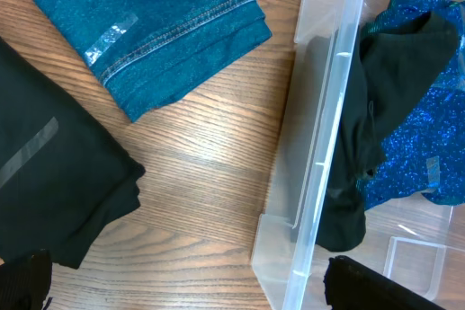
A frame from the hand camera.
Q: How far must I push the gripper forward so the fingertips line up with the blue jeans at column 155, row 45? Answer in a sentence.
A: The blue jeans at column 155, row 45 lies ahead of the gripper tips, along the gripper axis, by 23.2 centimetres.
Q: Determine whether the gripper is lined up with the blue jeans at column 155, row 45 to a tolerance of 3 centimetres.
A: No
